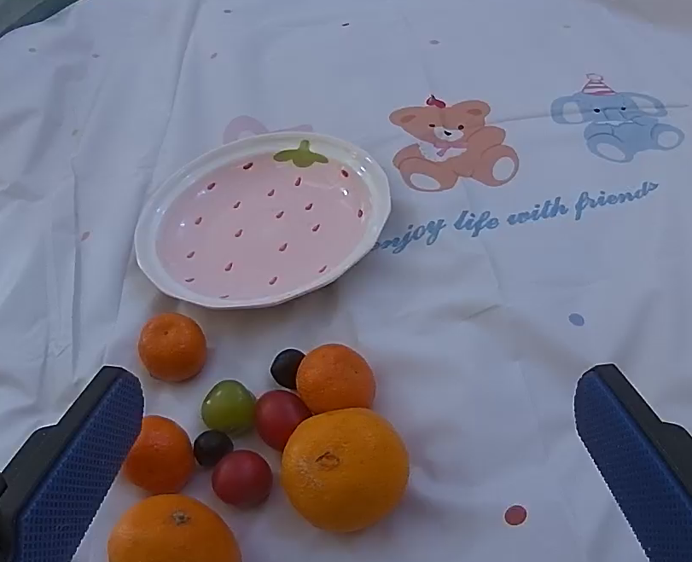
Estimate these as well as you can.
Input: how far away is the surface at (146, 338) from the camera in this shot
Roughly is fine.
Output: Roughly 31cm.
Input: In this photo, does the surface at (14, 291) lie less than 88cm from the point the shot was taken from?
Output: Yes.
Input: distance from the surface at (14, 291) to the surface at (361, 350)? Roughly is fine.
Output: Roughly 28cm.
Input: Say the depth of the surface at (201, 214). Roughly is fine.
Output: Roughly 43cm.
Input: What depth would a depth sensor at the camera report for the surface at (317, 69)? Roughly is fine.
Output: Roughly 56cm.
